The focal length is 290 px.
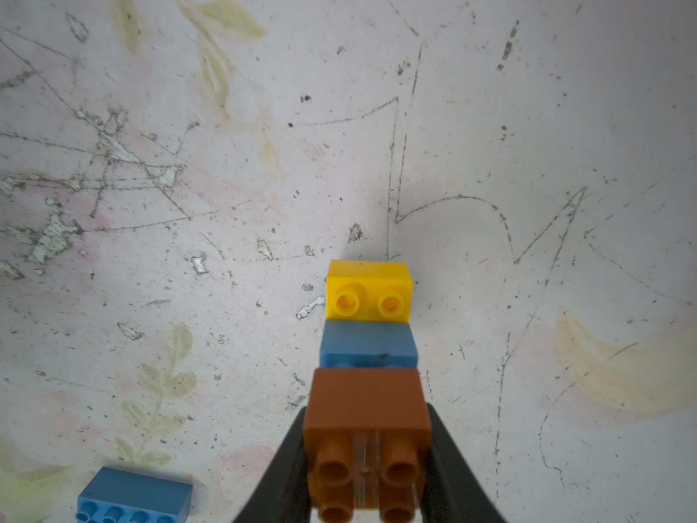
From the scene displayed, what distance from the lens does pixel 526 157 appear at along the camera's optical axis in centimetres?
14.5

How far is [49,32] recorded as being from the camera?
0.448ft

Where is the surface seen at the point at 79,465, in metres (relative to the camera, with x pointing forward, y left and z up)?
(0.217, 0.189, -0.134)

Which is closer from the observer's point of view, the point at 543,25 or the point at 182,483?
the point at 543,25

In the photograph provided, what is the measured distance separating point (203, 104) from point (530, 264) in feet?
0.62

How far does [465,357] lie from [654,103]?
15.6 centimetres

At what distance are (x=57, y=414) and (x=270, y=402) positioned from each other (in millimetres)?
141

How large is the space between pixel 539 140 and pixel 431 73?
0.205ft

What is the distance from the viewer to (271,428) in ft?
0.67

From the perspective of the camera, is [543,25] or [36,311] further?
[36,311]

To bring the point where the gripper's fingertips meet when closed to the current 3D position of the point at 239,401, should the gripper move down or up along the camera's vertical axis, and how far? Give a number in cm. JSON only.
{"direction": "down", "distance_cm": 3.6}

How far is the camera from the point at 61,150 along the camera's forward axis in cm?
15.2

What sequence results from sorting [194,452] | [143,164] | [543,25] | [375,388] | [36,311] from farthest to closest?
[194,452], [36,311], [143,164], [543,25], [375,388]

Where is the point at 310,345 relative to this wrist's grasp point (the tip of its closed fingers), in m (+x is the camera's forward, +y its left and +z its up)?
(0.086, 0.028, 0.001)

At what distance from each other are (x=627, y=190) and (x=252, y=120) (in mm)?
197

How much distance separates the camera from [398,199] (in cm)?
15.4

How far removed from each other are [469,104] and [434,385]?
15.4cm

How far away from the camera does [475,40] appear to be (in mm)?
131

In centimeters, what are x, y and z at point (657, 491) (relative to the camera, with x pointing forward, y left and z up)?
(21.2, -23.2, -16.1)

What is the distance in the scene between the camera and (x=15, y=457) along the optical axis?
216 mm

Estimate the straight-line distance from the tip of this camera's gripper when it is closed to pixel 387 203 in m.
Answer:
0.10

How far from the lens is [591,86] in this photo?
0.13 meters

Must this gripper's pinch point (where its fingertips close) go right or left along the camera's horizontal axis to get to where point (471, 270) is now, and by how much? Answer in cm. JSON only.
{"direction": "right", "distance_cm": 6.5}

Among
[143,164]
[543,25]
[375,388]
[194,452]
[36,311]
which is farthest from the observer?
[194,452]

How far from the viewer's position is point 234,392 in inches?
7.66

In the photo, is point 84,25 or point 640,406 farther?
point 640,406

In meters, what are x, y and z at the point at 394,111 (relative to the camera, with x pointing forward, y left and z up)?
(0.141, -0.023, 0.068)
